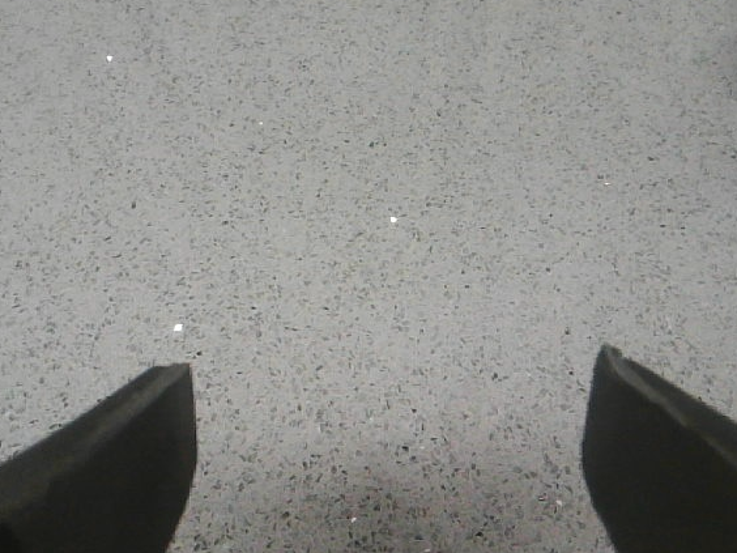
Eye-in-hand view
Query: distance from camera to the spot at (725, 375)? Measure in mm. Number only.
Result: 280
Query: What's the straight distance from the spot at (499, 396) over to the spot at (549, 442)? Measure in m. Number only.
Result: 0.027
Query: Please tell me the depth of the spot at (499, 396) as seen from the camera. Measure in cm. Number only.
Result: 27.8
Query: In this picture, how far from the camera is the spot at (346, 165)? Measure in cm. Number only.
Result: 34.2
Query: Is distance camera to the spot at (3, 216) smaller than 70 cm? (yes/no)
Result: Yes.
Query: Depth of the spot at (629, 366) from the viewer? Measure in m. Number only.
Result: 0.101
